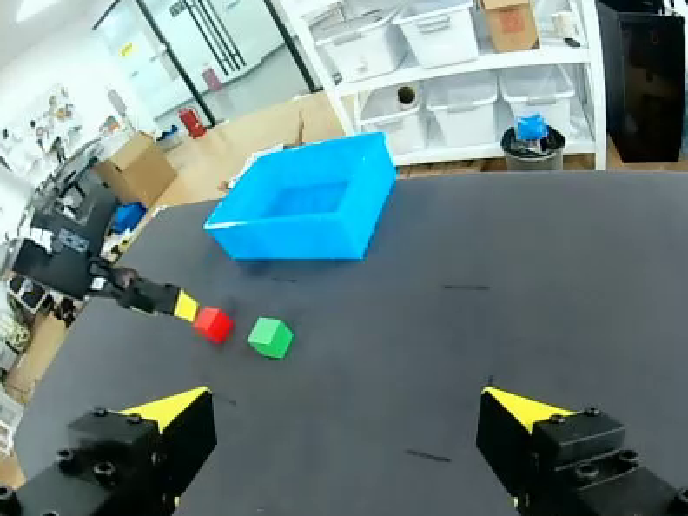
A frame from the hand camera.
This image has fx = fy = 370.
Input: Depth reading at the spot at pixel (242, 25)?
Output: 3145 millimetres
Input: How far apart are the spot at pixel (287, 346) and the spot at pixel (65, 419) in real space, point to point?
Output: 456 millimetres
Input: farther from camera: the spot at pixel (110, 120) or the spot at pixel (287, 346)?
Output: the spot at pixel (110, 120)
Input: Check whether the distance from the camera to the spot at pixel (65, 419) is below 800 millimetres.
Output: yes
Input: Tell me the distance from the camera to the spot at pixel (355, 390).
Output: 306 millimetres
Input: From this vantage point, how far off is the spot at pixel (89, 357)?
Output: 530 millimetres
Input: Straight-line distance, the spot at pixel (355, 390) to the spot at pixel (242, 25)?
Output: 3947 millimetres
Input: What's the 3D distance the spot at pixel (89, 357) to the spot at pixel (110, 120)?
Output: 4338 millimetres
